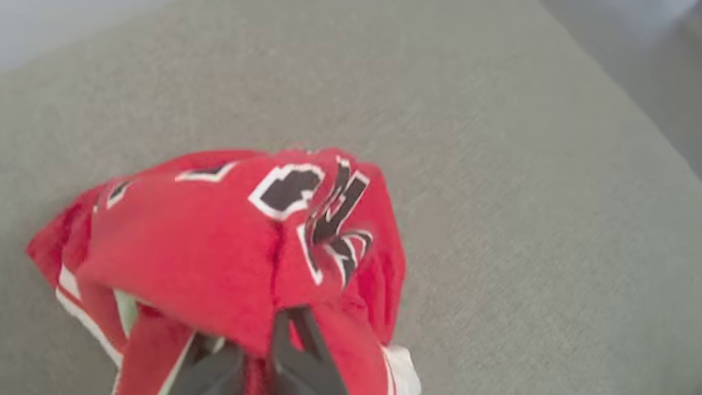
How far from the camera would you say the spot at pixel column 77, row 360 is, in centimeters? Answer: Around 22.8 cm.
I need to know: is the spot at pixel column 528, row 289 over 30 cm from the camera? Answer: Yes.
Not the pixel distance, the real one: how far is the spot at pixel column 528, row 289 from the spot at pixel column 433, row 266, in centimeters? Answer: Around 8.5 cm.
Checking: how far is the spot at pixel column 440, row 214 from the spot at pixel column 431, row 321, in centimeters? Answer: Around 8.1 cm.
